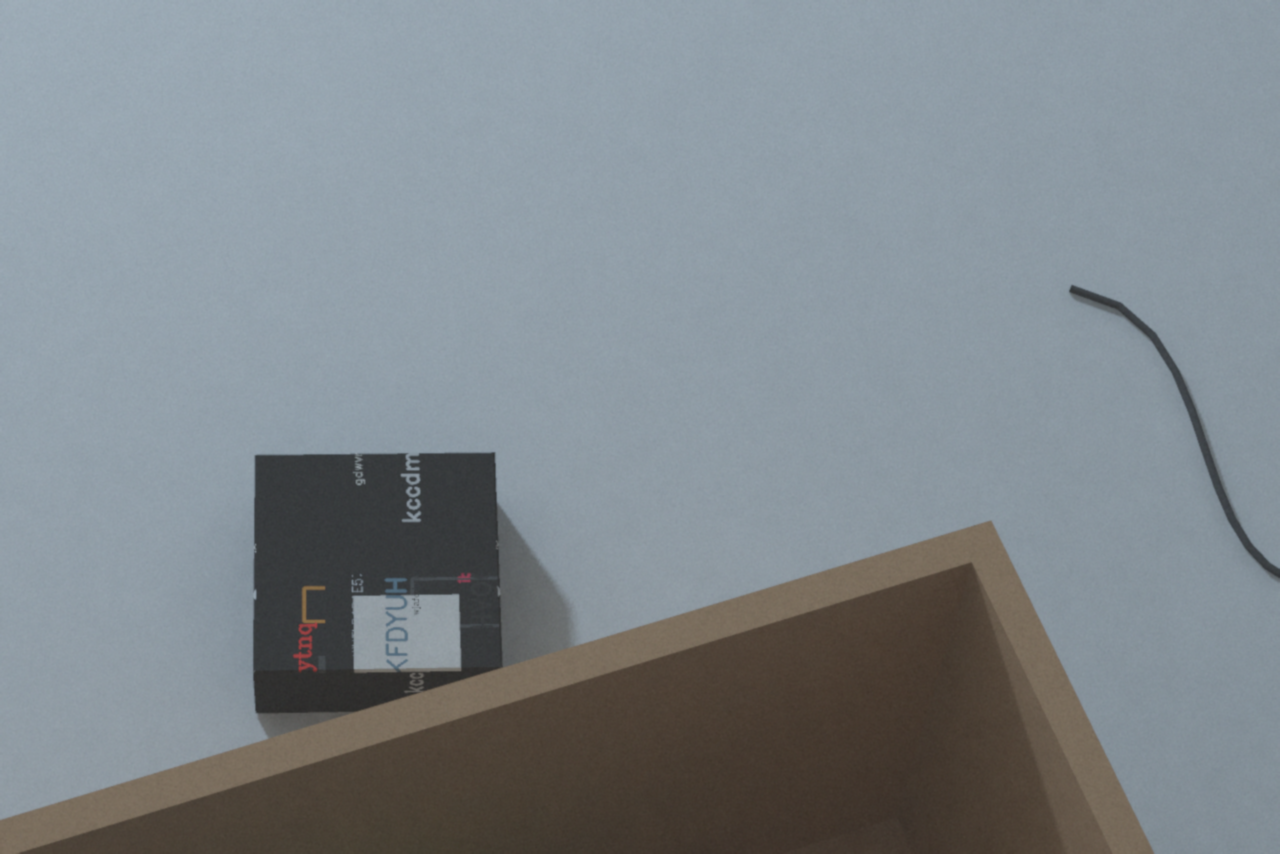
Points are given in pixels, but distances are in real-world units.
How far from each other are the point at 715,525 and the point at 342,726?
265mm

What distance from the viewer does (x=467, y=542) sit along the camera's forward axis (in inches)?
44.55

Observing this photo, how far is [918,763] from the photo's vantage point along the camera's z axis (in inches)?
42.48

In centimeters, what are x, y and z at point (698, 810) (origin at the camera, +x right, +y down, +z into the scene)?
(1.8, 11.7, 105.4)

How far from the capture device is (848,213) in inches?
49.12

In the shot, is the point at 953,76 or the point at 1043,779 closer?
the point at 1043,779

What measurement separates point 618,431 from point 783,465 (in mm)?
58

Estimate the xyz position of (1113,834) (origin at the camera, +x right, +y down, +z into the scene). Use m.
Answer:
(0.128, 0.110, 0.934)

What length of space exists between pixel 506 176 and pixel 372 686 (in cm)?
22.2

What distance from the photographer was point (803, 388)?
1.21 meters

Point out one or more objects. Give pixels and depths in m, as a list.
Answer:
- box (372, 577): 1.122 m

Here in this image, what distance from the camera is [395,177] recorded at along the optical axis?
124.3 cm

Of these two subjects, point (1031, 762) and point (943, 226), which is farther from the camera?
point (943, 226)

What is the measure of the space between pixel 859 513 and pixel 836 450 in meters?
0.03

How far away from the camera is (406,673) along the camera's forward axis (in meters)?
1.11

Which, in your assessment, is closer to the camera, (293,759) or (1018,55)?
(293,759)

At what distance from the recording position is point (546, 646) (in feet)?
3.76

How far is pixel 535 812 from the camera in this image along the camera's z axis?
3.317ft
